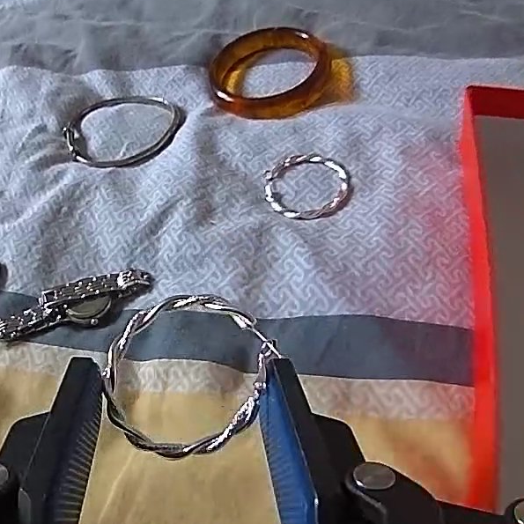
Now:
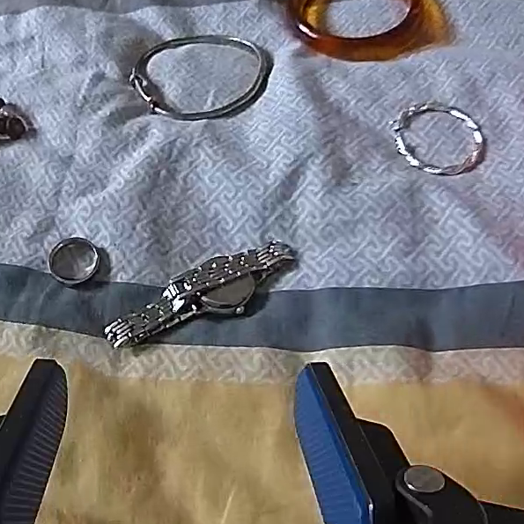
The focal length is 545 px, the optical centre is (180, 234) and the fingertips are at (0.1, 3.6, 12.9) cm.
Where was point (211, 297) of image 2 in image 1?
[73, 309]
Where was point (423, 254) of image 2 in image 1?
[257, 287]
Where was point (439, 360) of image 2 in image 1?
[249, 380]
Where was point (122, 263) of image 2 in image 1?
[15, 277]
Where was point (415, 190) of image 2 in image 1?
[263, 231]
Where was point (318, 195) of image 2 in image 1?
[178, 231]
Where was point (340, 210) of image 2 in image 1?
[192, 246]
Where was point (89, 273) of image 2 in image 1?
out of view
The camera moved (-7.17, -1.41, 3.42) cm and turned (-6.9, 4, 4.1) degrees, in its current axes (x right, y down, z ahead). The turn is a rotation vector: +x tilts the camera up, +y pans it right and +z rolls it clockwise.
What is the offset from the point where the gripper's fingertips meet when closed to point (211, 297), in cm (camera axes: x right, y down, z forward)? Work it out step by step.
In image 1: (73, 309)
Lens distortion: small
With the camera's turn undone = (73, 309) rotated by (6.9, -4, -4.1) degrees = (38, 252)
Disparity in x = 38 − 211 = -173 px
Pixels from centre = 38 − 180 = -142 px
Depth = (focal length × move right − pixels from centre × move ahead) ÷ disparity = (545 × (-7.17) − (-142) × 3.42) ÷ (-173) = (-3907.65 − (-485.64)) ÷ (-173) = -3422.01 ÷ (-173) = 19.8 cm
Right of the camera = (x − centre x) × depth ÷ focal length = (211 − 180) × 19.8 ÷ 545 = 1.1 cm
Down from the camera = (y − centre y) × depth ÷ focal length = (297 − 234) × 19.8 ÷ 545 = 2.3 cm
From the fingertips = (right, down, depth) − fingertips = (1.1, 2.3, 19.8) − (0.1, 3.6, 12.9) = (1.0, -1.3, 6.9) cm
Is that point where the fingertips would close? no
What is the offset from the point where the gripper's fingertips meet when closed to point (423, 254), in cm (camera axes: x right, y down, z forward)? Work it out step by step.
In image 1: (257, 287)
Lens distortion: too large to triangulate
Depth by eye ≈ 18.3 cm
Right of the camera ≈ 8.8 cm
Down from the camera ≈ 0.7 cm
From the fingertips = (right, down, depth) − fingertips = (8.8, 0.7, 18.3) − (0.1, 3.6, 12.9) = (8.7, -2.9, 5.4) cm
Is that point where the fingertips would close? no
